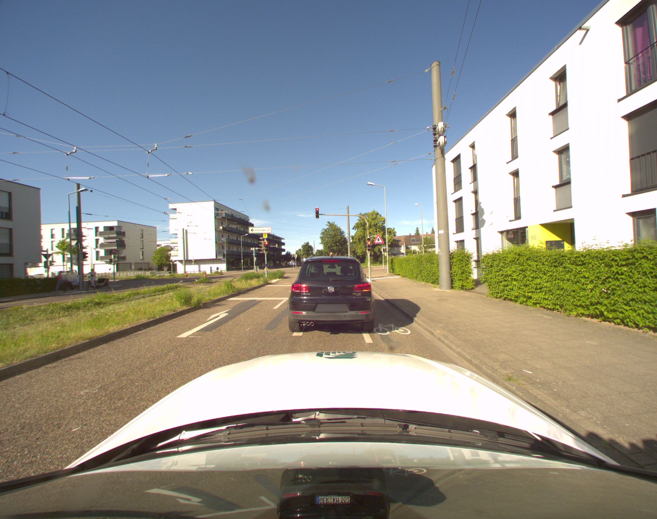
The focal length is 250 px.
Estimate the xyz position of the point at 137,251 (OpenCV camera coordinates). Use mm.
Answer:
(-51454, -1619, 64495)

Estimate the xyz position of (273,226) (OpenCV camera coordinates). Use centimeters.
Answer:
(-479, -250, 1975)

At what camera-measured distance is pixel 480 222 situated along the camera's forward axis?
14.4 m

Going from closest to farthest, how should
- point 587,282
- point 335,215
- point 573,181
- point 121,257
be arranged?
point 587,282, point 573,181, point 335,215, point 121,257

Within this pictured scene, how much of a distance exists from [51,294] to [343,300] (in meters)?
23.9

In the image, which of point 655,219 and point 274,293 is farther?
point 274,293

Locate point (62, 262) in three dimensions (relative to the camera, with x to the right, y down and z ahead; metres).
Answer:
(-65.74, 1.16, 59.70)

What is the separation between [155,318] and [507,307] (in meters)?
9.24

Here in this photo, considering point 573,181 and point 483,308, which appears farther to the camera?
point 573,181

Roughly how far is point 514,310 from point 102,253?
80.1 meters

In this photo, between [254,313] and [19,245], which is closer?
[254,313]

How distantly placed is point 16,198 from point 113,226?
1897 inches

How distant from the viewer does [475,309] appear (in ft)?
21.4

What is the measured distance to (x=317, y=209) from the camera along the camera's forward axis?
1954 centimetres

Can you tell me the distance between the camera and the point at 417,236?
74976mm

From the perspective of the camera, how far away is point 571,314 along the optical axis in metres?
5.66

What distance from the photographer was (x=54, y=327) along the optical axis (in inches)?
245

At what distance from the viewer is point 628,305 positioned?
4.43 metres

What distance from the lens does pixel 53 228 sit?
59858 mm

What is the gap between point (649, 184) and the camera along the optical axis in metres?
6.86

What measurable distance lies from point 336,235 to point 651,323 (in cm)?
6396

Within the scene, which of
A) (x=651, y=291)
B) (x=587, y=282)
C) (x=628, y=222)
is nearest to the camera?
(x=651, y=291)

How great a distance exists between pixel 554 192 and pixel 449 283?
522 centimetres
